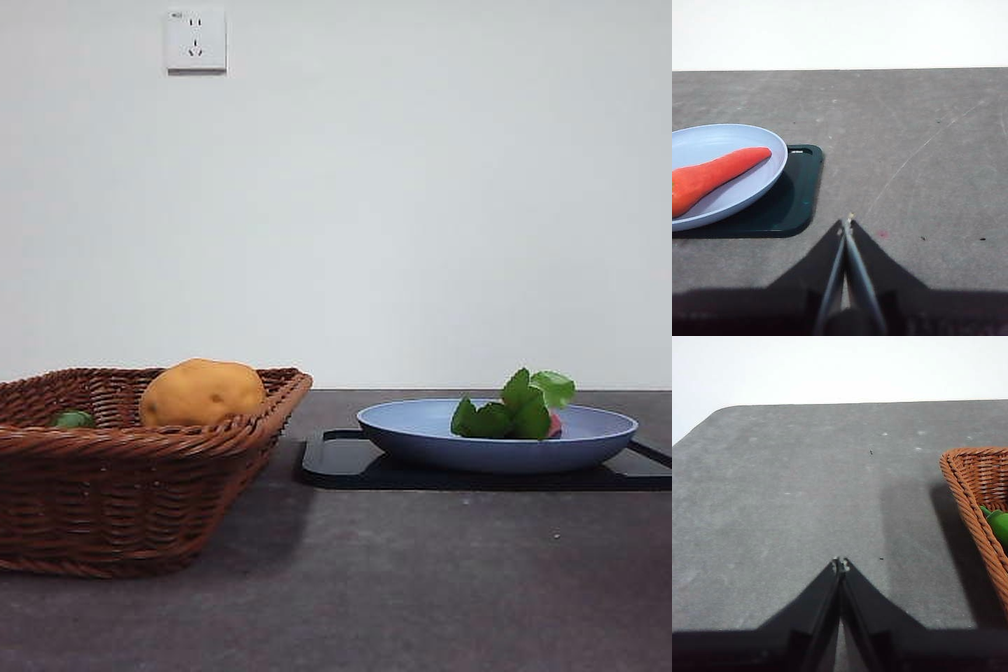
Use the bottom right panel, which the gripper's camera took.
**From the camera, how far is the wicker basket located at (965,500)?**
27.2 cm

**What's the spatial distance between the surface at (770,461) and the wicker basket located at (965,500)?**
31.9 cm

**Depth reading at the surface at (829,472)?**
46.0 cm

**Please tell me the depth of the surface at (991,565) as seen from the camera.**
21.0 cm

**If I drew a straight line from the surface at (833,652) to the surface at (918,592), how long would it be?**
17.5 cm

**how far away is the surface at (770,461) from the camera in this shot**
49.8 cm

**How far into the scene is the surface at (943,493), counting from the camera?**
40.4 cm

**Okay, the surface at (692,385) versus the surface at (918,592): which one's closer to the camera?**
the surface at (918,592)

